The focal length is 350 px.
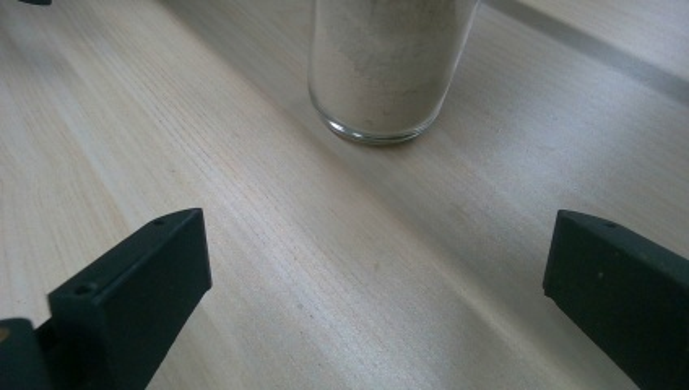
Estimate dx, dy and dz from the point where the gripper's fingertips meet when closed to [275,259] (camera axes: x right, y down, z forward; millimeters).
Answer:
(-33, 14, 14)

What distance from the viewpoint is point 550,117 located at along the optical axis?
189 mm

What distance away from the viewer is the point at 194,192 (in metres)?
0.137

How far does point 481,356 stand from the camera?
0.114 meters

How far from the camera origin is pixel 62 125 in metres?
0.151

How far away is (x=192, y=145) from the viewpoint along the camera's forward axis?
152 mm

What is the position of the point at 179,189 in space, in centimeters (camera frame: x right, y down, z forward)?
(-6.4, -0.3, 13.7)

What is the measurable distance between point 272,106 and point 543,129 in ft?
0.459

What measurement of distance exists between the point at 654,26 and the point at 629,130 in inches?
5.69

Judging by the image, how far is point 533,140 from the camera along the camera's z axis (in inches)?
6.98

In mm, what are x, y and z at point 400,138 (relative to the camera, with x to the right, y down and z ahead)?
(26, -26, 162)

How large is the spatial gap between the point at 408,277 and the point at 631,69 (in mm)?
222

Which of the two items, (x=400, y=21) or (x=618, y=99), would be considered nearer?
(x=400, y=21)

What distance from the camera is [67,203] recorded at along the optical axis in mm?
130

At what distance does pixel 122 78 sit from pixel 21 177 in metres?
0.065

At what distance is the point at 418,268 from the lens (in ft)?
0.428

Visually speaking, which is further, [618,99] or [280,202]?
[618,99]

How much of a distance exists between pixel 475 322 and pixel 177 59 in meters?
0.187

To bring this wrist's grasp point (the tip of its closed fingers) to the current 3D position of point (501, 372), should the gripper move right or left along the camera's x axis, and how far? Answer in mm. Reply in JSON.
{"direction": "right", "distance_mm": 42}

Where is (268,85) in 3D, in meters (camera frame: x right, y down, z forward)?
(-0.038, -0.057, 0.180)

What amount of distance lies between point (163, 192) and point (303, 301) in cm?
6.9

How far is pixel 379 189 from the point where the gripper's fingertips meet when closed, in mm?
39

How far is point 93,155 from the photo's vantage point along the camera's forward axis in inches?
5.65

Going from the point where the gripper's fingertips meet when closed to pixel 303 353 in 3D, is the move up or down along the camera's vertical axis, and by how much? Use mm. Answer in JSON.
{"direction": "down", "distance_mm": 41}

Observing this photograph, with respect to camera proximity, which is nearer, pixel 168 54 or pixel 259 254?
pixel 259 254
